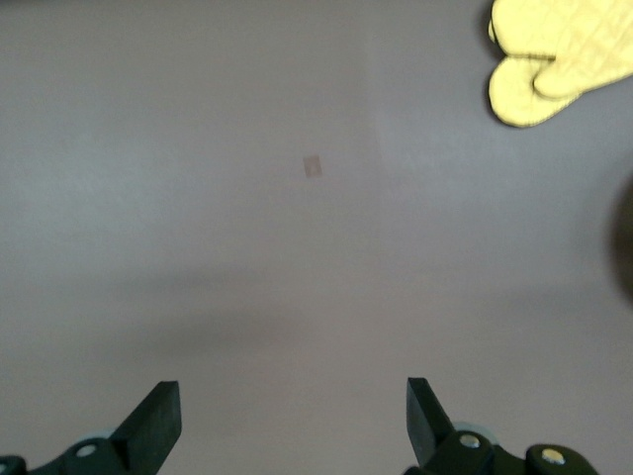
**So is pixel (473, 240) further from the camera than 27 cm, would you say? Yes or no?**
yes

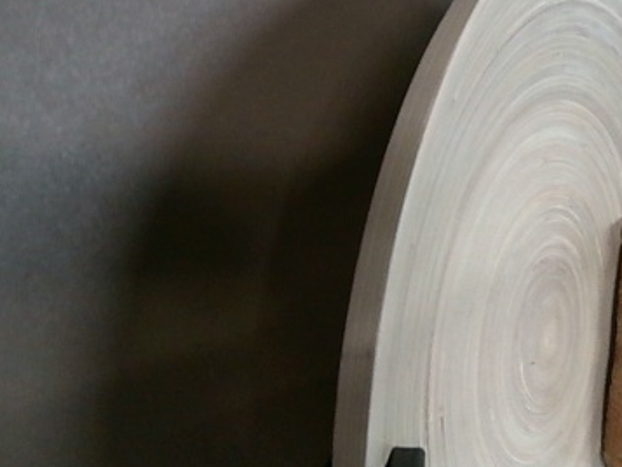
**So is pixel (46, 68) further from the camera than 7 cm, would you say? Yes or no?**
yes

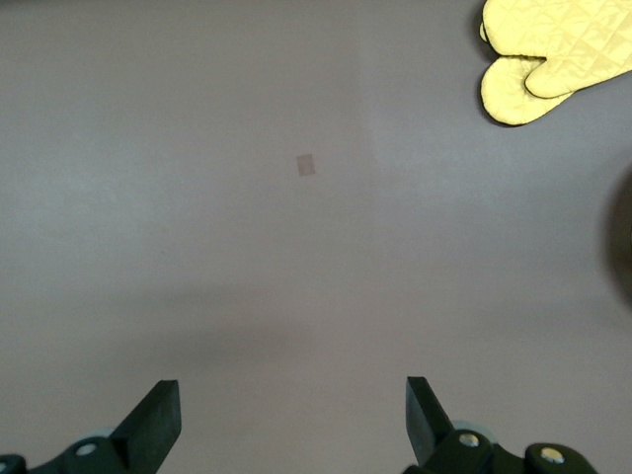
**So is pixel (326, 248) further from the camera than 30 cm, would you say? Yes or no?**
yes

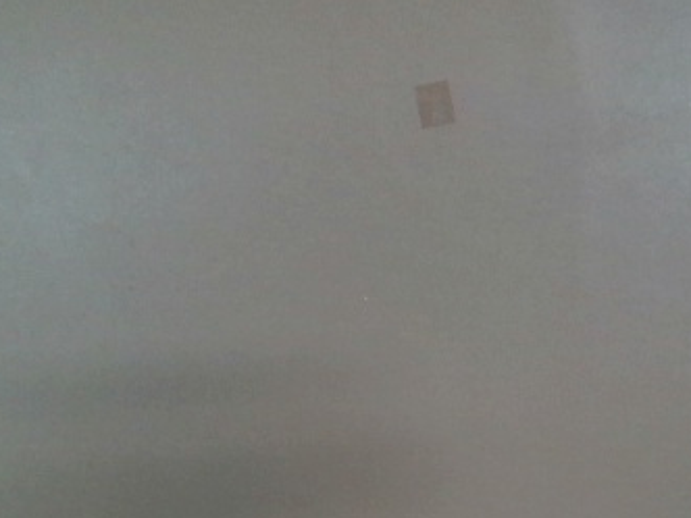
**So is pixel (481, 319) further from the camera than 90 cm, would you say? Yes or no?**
no

